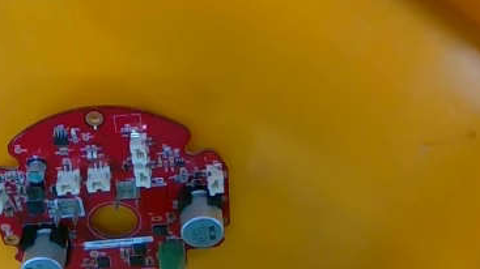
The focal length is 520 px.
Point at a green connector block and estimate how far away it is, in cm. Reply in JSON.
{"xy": [171, 261], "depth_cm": 20.4}
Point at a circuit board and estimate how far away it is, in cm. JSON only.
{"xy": [115, 189], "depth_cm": 19.4}
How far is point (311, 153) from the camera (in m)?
0.206
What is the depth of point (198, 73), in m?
0.193
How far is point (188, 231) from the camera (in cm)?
18.7
